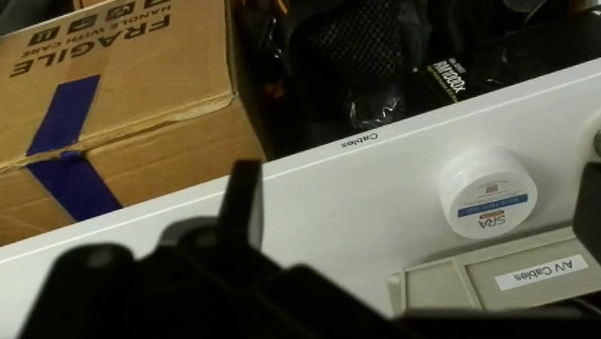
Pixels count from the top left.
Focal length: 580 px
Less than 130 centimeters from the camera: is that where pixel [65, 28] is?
yes
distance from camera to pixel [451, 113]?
38.0 centimeters
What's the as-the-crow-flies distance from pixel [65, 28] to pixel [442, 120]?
48.5 centimeters
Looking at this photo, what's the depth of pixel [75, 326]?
9.0 centimeters
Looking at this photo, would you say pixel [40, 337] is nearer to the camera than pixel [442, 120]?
yes
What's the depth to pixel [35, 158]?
48.6 centimeters
